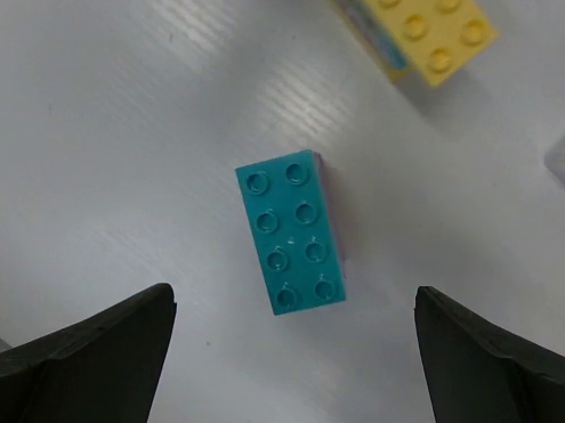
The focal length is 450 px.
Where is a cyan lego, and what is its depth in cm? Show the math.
Position in the image: (291, 233)
Opposite edges: (275, 158), (312, 307)
Size in the image = √((312 − 275)² + (307 − 158)²) = 154 px
True size ≈ 6.2 cm
Distance from the camera = focal length × true size / size in the image = 450 × 6.2 / 154 = 18.1 cm
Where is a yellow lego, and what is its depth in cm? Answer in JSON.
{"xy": [428, 15], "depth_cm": 17.2}
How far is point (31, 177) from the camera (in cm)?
26.4
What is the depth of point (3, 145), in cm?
26.2
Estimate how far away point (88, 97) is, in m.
0.253
